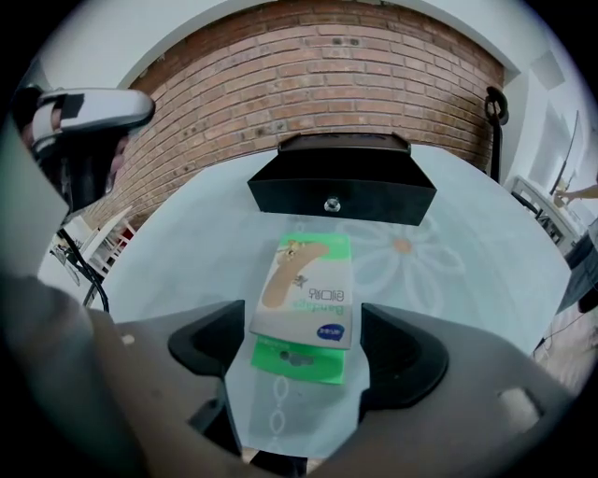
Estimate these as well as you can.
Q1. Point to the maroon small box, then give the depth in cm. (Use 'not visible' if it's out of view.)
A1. not visible

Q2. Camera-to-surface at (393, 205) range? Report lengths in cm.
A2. 15

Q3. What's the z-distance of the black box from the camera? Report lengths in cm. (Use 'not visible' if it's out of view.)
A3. 16

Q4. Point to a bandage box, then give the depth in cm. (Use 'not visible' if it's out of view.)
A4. (306, 286), 10 centimeters

